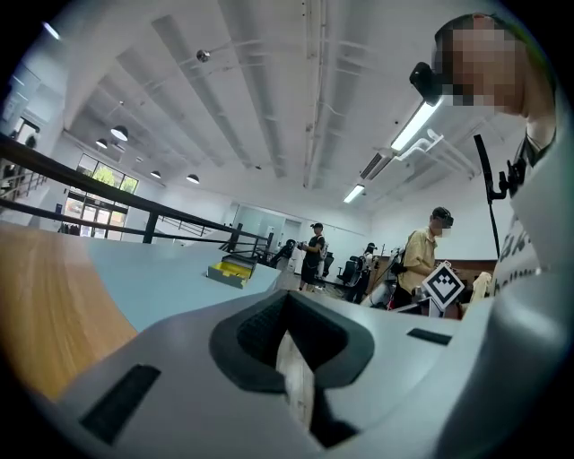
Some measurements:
(1) Determine whether pixel column 328, row 132 or pixel column 233, row 234 is closer to the camera.
Solution: Pixel column 233, row 234 is the nearer one.
(2) Determine whether pixel column 272, row 266 or pixel column 212, row 130 is closer to the camera.
Solution: Pixel column 272, row 266 is the nearer one.
(3) Determine whether pixel column 197, row 210 or pixel column 352, row 125 is closer to the camera.
Solution: Pixel column 352, row 125 is the nearer one.
(4) From the viewpoint of this shot, is pixel column 228, row 229 under 0.9 m away? Return a boolean.
Solution: false
(5) How far from pixel column 228, row 229 is pixel column 328, row 132?
Solution: Estimated: 2.82 m.
